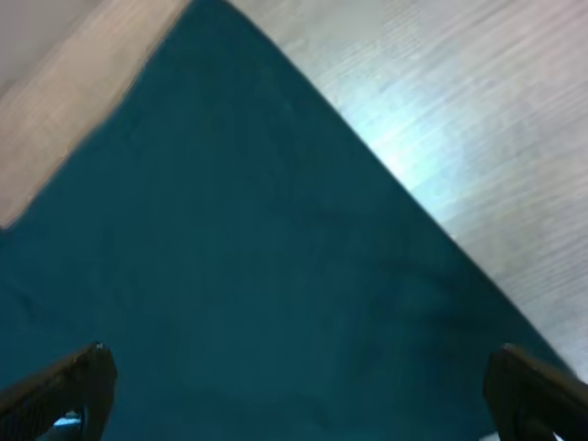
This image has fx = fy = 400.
### What's the distance from my viewpoint to pixel column 293, row 44? Answer in cm.
37.2

### What's the distance from my viewpoint to pixel column 99, row 407? Answer in cm.
9.0

### What's the distance from my viewpoint to pixel column 201, row 77? Answer in cm.
40.3

### What's the distance from my viewpoint to pixel column 38, row 286? Answer in cm.
47.4

### What's the distance from my viewpoint to pixel column 312, row 153? Answer in cm.
36.7

### What's the distance from my viewpoint to pixel column 433, row 355? Answer in cm.
33.6

### Estimate, in the real 3D scene, the distance from pixel column 125, row 158 to pixel column 99, row 407. Answer in cm.
38.6

